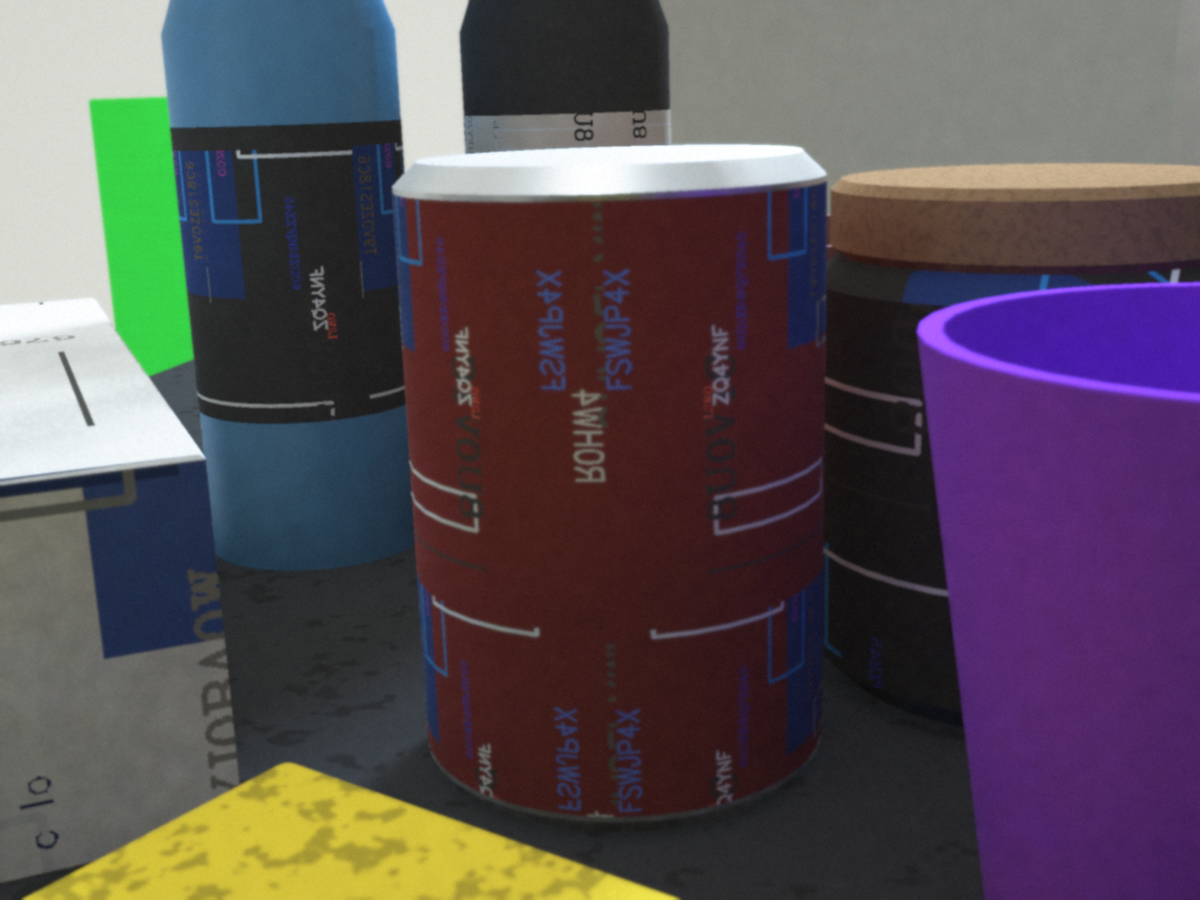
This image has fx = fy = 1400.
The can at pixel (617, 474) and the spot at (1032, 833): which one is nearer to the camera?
The spot at (1032, 833).

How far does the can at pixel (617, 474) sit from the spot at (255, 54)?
180 millimeters.

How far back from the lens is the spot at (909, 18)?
4267 millimeters.

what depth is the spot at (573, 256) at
208 millimeters.

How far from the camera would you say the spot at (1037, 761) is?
160 millimeters.

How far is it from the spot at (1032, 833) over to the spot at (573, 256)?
102 millimeters.

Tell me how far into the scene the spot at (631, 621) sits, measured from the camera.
222 millimeters.

